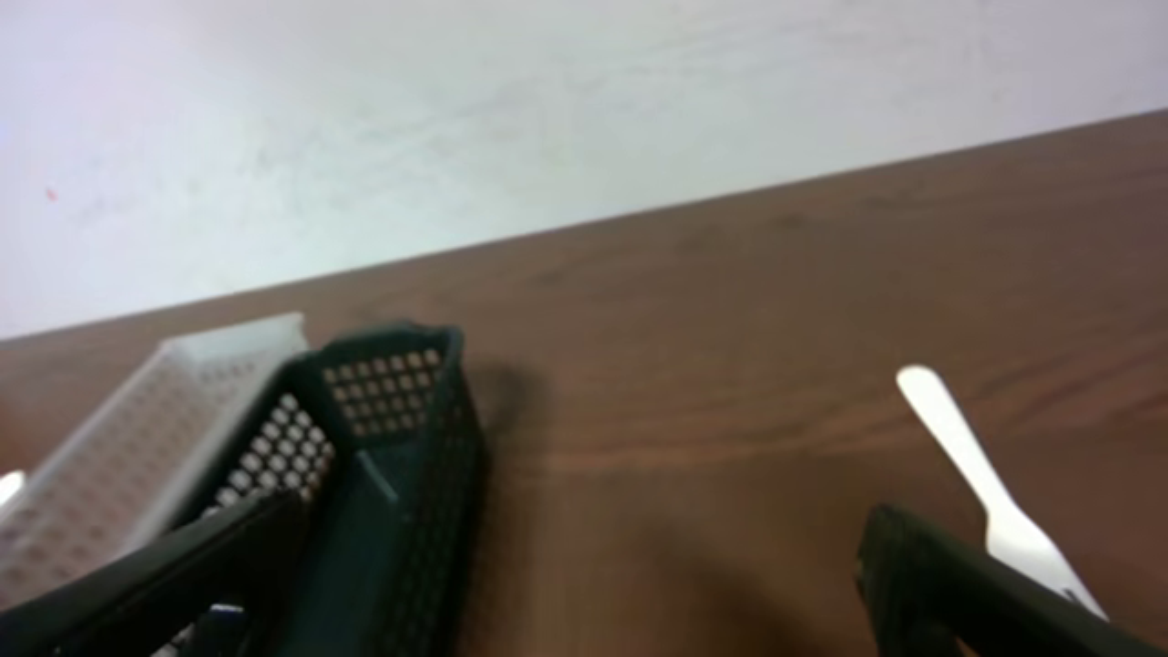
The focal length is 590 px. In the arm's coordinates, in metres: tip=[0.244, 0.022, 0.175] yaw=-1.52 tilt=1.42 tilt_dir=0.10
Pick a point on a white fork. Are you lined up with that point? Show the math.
White fork: pixel (1019, 544)
Where the gripper would land, going straight down: below the picture
Gap right in the picture ≈ 0.138 m
Gap up in the picture ≈ 0.099 m
Picture right, in the arm's axes = (cos(yaw), sin(yaw)) = (cos(-1.52), sin(-1.52)) = (0.051, -0.999)
Picture up, in the arm's axes = (-sin(yaw), cos(yaw)) = (0.999, 0.051)
Move = gap right · picture right + gap up · picture up = 0.138 · (0.051, -0.999) + 0.099 · (0.999, 0.051) = (0.106, -0.133) m
New position = tip + move = (0.244, 0.022) + (0.106, -0.133) = (0.350, -0.111) m
Distance to move = √(0.106² + (-0.133)²) = 0.170 m
Lined up (within 0.02 m)? 0.170 ≥ 0.02, so no
